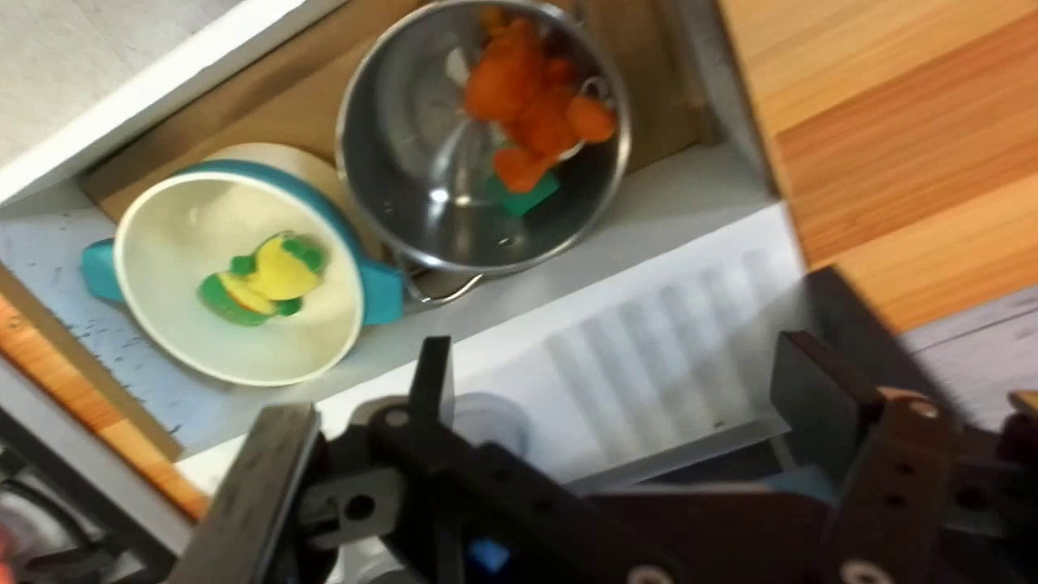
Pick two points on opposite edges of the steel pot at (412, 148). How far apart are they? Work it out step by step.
Real size ≈ 13.0 cm
Opposite edges: (360, 211), (608, 56)
Apparent size = √((608 − 360)² + (211 − 56)²) = 292 px
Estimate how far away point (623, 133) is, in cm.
26.6
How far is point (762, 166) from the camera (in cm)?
24.3
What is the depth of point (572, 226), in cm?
29.3
